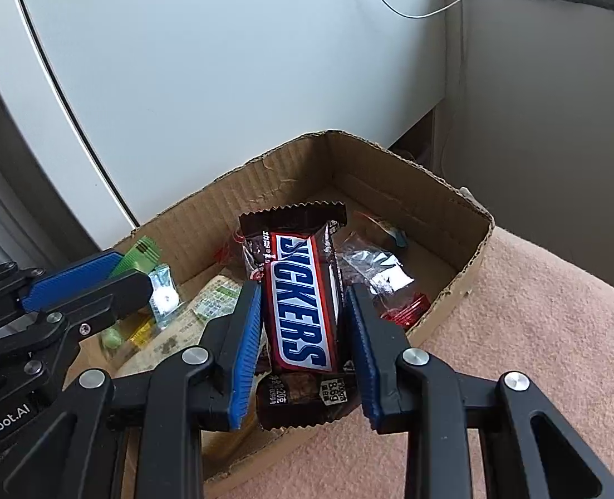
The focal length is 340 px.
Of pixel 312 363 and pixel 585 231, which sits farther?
pixel 585 231

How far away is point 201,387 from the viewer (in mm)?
74

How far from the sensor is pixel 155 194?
28.4 centimetres

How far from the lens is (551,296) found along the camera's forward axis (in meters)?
0.199

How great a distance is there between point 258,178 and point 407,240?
0.406 feet

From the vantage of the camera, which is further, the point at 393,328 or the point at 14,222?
the point at 14,222

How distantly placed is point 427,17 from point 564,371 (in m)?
0.550

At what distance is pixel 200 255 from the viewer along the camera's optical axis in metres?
0.260

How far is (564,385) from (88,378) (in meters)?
0.239

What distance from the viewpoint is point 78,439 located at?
0.164ft

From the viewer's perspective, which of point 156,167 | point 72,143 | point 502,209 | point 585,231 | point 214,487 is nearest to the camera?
point 214,487

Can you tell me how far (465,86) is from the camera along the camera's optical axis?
1.878 feet

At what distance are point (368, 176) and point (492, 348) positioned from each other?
0.518ft

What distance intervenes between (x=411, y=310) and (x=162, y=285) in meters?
0.167

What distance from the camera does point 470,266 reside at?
16.2 cm

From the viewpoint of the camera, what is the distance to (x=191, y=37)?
0.233 m

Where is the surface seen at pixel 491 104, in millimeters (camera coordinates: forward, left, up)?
(555, -362, 270)

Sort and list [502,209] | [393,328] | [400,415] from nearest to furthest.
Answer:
[400,415], [393,328], [502,209]

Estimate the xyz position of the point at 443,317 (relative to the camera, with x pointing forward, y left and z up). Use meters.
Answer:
(0.200, -0.084, -0.044)

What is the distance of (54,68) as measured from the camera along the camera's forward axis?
16.6 centimetres

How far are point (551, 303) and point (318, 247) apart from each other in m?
0.189

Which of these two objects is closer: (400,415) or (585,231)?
(400,415)

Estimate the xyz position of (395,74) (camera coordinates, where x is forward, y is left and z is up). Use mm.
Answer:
(466, -138, 265)
